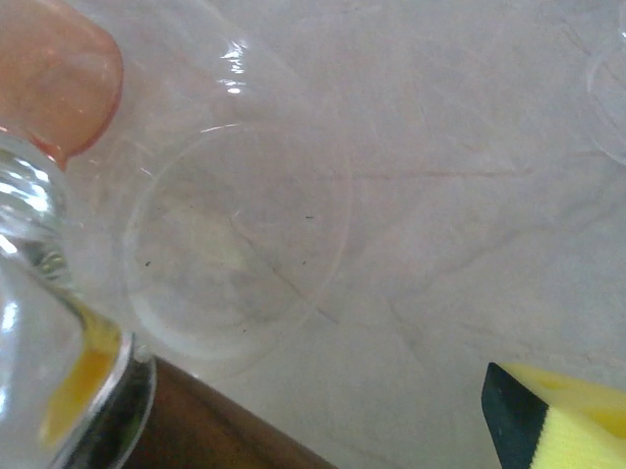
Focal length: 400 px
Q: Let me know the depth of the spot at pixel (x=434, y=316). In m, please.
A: Approximately 0.115 m.
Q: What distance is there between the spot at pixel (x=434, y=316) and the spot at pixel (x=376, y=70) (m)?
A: Around 0.095 m.
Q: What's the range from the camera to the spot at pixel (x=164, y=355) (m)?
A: Roughly 0.140 m from the viewpoint.
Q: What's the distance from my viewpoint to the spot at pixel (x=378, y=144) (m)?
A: It's about 0.141 m away.
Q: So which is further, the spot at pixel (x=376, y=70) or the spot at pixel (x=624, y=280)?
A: The spot at pixel (x=376, y=70) is more distant.
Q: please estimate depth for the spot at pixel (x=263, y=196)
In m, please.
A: Somewhere near 0.150 m.
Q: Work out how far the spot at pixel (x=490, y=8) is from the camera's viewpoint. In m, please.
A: 0.146 m, roughly.
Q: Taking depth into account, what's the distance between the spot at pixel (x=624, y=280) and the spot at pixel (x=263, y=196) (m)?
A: Approximately 0.113 m.
